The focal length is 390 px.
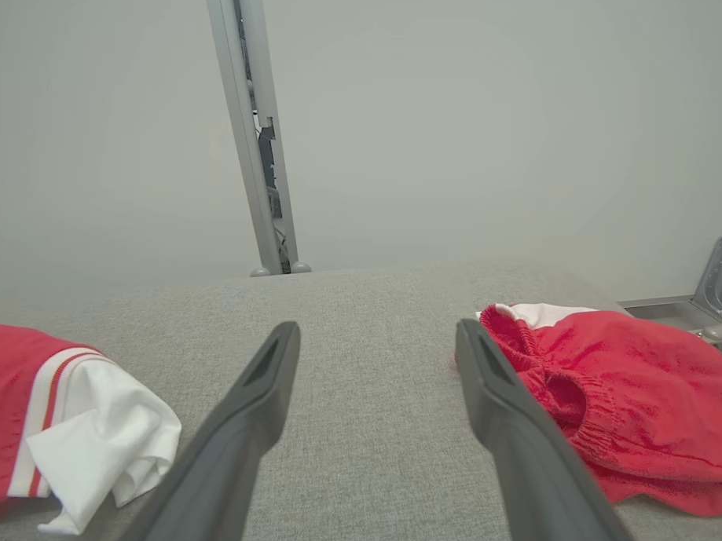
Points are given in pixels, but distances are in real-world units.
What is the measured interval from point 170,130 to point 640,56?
2.582ft

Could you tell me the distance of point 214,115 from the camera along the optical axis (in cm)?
63.4

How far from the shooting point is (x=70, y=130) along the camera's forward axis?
2.025ft

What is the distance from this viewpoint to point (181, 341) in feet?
1.07

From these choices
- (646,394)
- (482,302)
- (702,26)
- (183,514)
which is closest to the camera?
(183,514)

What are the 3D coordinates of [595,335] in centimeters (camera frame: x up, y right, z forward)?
(-4.5, 16.3, 26.1)

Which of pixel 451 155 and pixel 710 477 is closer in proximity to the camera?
pixel 710 477

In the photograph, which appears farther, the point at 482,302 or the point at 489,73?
the point at 489,73

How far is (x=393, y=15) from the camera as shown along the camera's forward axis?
1.967ft

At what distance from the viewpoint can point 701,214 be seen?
2.595 ft

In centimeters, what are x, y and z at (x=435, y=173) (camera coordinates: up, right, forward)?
(17.5, 13.5, 71.3)

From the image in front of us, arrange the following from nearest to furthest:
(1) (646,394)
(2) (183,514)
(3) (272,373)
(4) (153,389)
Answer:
1. (2) (183,514)
2. (3) (272,373)
3. (1) (646,394)
4. (4) (153,389)

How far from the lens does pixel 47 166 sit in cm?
63.5

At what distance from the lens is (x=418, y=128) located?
67.5cm

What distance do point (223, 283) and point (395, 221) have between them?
1.296ft

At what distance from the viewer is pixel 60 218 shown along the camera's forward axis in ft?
2.20

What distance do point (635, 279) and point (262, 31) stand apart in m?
0.89

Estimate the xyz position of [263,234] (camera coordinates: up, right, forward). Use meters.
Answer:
(0.066, -0.182, 0.736)

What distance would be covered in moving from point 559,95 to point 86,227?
0.85 meters

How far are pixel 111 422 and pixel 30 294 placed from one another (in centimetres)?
72.0

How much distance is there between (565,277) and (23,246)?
0.86 m

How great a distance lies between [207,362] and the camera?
29.7cm

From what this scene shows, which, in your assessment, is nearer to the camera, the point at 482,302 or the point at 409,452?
the point at 409,452
